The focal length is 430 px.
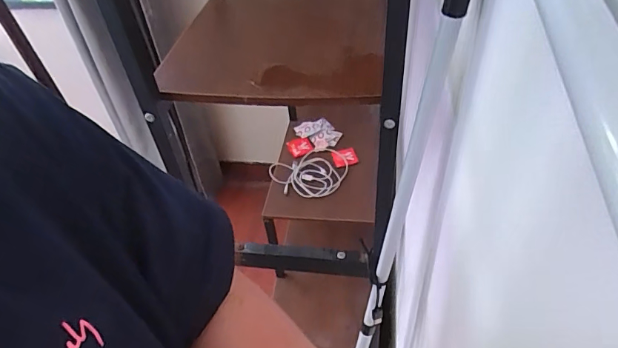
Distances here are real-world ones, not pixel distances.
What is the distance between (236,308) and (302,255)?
1.030ft

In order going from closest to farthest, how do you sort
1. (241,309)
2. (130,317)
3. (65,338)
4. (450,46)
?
(65,338) → (130,317) → (241,309) → (450,46)

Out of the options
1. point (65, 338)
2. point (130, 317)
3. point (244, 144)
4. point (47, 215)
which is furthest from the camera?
point (244, 144)

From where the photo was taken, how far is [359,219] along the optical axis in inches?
39.65

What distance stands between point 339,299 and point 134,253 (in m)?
0.911

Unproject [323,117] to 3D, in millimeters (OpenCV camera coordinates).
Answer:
(43, -169, 1289)

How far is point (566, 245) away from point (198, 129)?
152.3 centimetres

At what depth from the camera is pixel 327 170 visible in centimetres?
112.4

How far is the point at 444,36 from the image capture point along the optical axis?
399 millimetres

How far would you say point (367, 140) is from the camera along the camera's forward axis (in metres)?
1.249

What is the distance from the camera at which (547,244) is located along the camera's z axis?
1.726 feet

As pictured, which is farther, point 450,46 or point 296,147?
point 296,147

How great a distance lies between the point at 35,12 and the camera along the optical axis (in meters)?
1.531

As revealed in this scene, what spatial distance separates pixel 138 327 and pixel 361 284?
90.2cm

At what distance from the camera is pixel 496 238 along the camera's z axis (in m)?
0.548

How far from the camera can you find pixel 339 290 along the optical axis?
112.9 centimetres

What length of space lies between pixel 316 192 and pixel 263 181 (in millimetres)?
830

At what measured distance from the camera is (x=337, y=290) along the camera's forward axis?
1.130 meters

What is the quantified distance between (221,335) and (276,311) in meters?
0.058

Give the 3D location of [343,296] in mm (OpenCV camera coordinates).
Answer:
(90, 319, 1125)

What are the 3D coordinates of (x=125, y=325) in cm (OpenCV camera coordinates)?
(-10.6, 8.8, 25.0)

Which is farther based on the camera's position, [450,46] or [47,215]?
[450,46]

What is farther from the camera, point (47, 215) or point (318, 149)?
point (318, 149)
